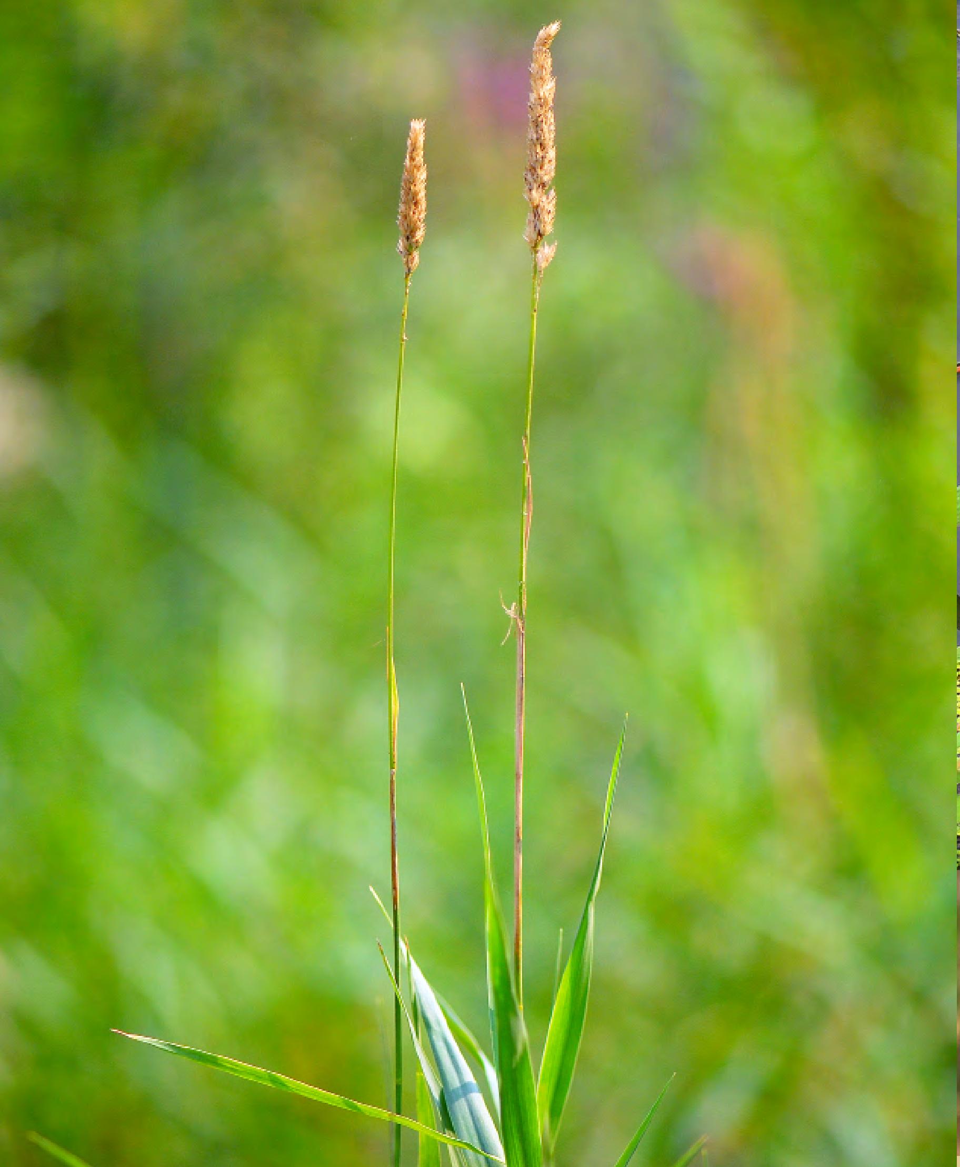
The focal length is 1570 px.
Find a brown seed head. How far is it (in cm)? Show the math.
Location: (540, 148)
Edge pixels: (540, 270), (545, 25)
Apparent size = sqrt((545 - 540)^2 + (270 - 25)^2) = 245 px
Physical size: about 6.7 cm
Distance = focal length * physical size / apparent size = 1570 * 6.7 / 245 = 42.9 cm
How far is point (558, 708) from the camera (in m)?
0.503
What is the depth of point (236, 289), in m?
0.491
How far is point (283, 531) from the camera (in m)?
0.494
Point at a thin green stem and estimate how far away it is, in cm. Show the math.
Location: (519, 662)
Edge pixels: (519, 1000), (537, 271)
Apparent size = sqrt((537 - 519)^2 + (1000 - 271)^2) = 729 px
Physical size: about 21.1 cm
Distance = focal length * physical size / apparent size = 1570 * 21.1 / 729 = 45.4 cm
